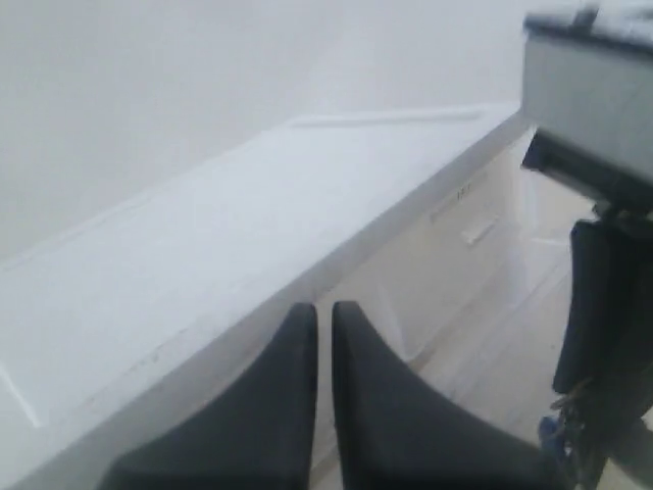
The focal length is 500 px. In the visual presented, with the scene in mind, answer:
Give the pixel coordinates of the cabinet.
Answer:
[459,260]

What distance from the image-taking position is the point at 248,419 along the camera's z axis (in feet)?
0.218

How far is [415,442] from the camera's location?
0.060 meters

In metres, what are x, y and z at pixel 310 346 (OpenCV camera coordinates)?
(-0.003, 0.023, 0.093)

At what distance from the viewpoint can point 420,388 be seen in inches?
3.10

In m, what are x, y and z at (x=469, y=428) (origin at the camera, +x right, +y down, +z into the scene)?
(0.019, 0.026, 0.065)

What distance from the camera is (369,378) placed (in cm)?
8.1

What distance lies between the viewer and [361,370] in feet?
0.274

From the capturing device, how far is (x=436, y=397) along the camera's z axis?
7.6 centimetres

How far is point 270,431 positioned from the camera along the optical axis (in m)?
0.063

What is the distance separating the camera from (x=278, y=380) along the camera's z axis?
79 millimetres
